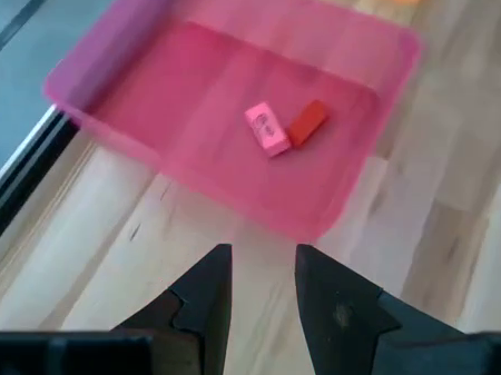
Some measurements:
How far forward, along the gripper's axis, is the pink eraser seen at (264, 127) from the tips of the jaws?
Roughly 9.1 in ahead of the tips.
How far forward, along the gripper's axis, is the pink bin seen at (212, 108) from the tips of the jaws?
Roughly 10.2 in ahead of the tips.
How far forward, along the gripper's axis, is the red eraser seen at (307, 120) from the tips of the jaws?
Roughly 9.2 in ahead of the tips.
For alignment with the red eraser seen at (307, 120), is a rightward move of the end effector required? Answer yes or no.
Yes.
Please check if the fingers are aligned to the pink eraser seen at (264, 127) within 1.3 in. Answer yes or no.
Yes.
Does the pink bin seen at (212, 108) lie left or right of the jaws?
Left!
